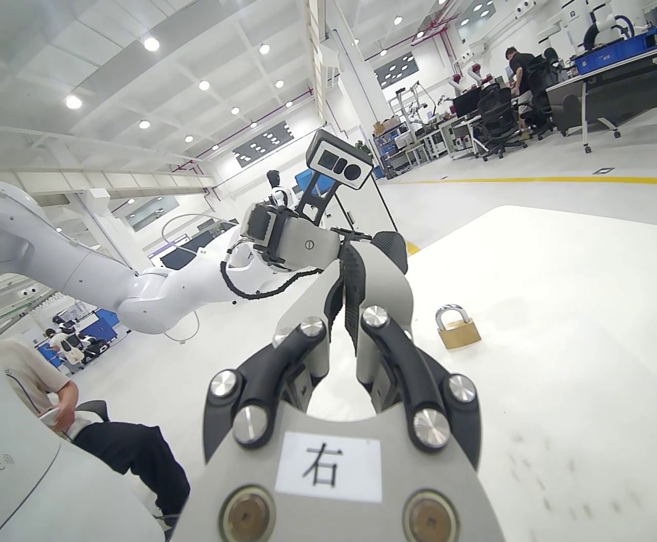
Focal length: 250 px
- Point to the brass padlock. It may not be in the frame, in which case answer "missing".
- 458,328
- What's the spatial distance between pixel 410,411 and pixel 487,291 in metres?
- Approximately 0.4 m.
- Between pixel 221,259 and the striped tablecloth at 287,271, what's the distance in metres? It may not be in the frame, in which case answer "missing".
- missing
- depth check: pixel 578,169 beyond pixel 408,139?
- No.
